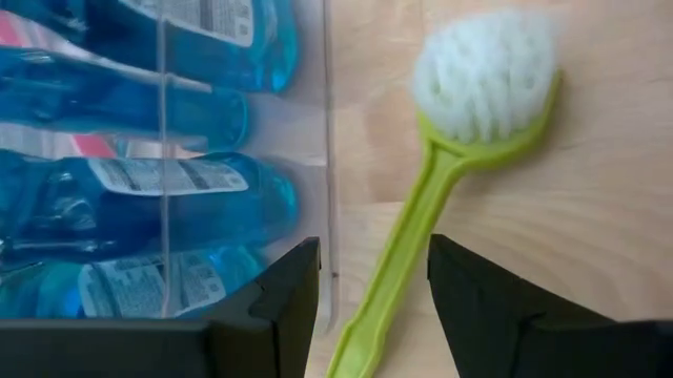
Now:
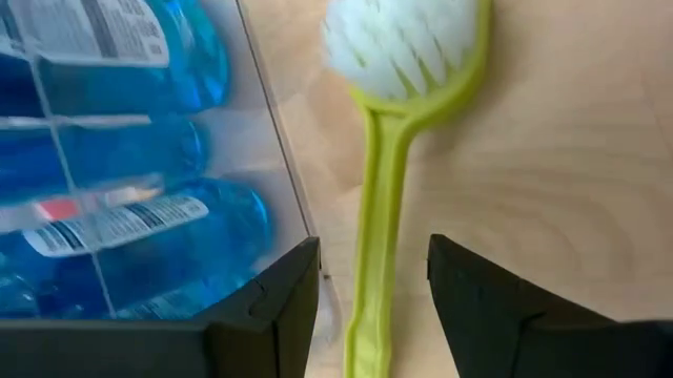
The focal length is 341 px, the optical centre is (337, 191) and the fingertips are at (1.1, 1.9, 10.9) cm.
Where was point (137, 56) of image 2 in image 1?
[227, 32]
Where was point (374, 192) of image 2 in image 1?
[411, 212]
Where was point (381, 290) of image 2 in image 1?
[390, 300]
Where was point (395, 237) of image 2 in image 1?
[420, 257]
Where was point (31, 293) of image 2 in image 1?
[91, 219]
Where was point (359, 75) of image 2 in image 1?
[433, 109]
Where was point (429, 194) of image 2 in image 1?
[454, 226]
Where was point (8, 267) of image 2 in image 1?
[76, 189]
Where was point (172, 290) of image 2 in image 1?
[192, 250]
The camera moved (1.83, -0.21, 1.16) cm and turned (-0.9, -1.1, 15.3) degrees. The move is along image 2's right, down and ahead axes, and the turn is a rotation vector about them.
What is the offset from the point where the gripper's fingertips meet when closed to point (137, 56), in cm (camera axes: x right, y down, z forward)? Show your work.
Same point in image 1: (227, 32)
Lens distortion: small
Without the rotation = (227, 32) rotated by (0.9, 1.1, -15.3) degrees = (195, 61)
Disparity in x = 195 - 137 = 58 px
Pixels from centre = 195 - 337 = -142 px
Depth = (focal length × move right - pixels from centre × move ahead) / disparity = (341 × 1.83 - (-142) × 1.16) / 58 = (624.03 - (-164.72)) / 58 = 788.75 / 58 = 13.6 cm
Right of the camera ≈ -8.1 cm
Down from the camera ≈ -5.5 cm
Offset = (right, down, depth) - fingertips = (-8.1, -5.5, 13.6) - (1.1, 1.9, 10.9) = (-9.2, -7.4, 2.7) cm
Between the fingers? no
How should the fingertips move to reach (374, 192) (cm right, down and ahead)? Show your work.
Same point in image 1: (411, 212)
Lens distortion: small
Without the rotation = (411, 212) rotated by (0.9, 1.1, -15.3) degrees = (420, 186)
Disparity in x = 420 - 374 = 46 px
Pixels from centre = 420 - 337 = 83 px
Depth = (focal length × move right - pixels from centre × move ahead) / disparity = (341 × 1.83 - 83 × 1.16) / 46 = (624.03 - 96.28) / 46 = 527.75 / 46 = 11.5 cm
Right of the camera = (x - centre x) × depth / focal length = (374 - 337) × 11.5 / 341 = 1.2 cm
Down from the camera = (y - centre y) × depth / focal length = (192 - 191) × 11.5 / 341 = 0.0 cm
Offset = (right, down, depth) - fingertips = (1.2, 0.0, 11.5) - (1.1, 1.9, 10.9) = (0.1, -1.9, 0.6) cm
Between the fingers? maybe
